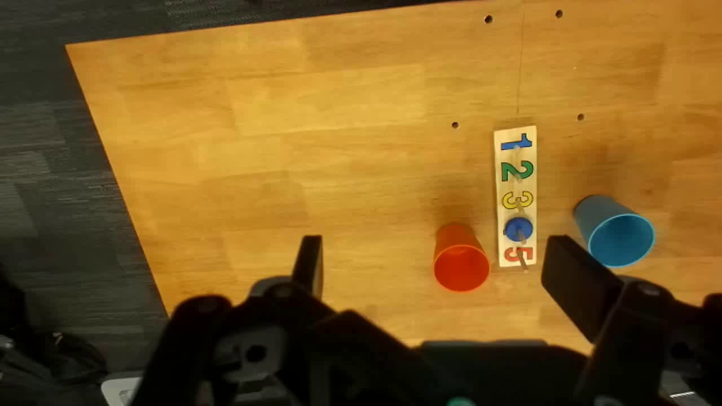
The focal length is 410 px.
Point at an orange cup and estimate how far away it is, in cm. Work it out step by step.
Location: (459, 255)
Endpoints: (441, 227), (472, 289)
Span in the image = sqrt((472 - 441)^2 + (289 - 227)^2) = 69 px
Physical span ≈ 9.7 cm
Depth = focal length * physical span / span in the image = 410 * 9.7 / 69 = 57.6 cm
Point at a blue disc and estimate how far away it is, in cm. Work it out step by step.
Location: (517, 224)
Endpoints: (504, 229), (532, 229)
Span in the image = 532 - 504 = 28 px
Physical span ≈ 3.8 cm
Depth = focal length * physical span / span in the image = 410 * 3.8 / 28 = 55.6 cm
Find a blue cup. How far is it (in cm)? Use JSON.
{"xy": [617, 232], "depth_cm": 56.1}
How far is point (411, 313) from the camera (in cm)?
69.3
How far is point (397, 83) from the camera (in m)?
0.541
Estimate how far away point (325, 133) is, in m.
0.581
